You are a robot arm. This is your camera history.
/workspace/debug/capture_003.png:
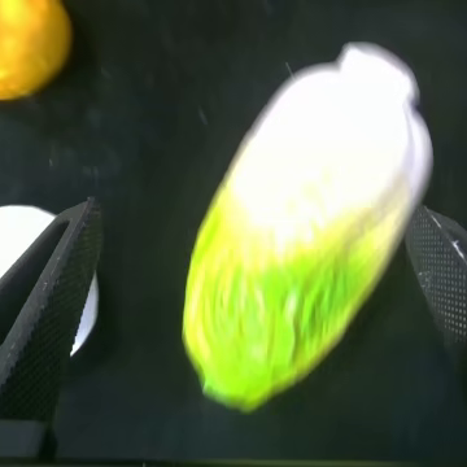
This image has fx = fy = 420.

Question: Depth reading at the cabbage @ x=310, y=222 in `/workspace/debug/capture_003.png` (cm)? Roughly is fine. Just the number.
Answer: 18

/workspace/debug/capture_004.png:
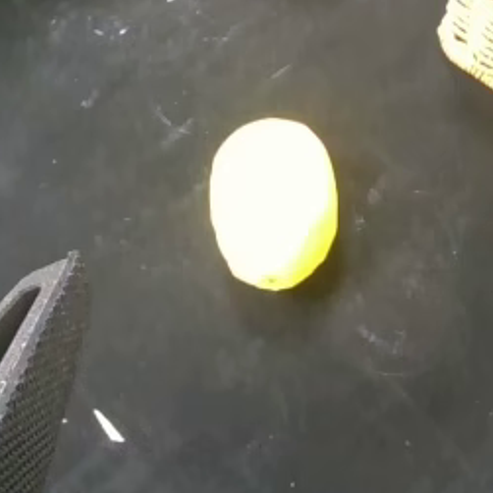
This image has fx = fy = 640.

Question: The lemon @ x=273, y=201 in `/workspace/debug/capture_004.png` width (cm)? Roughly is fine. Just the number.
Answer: 6

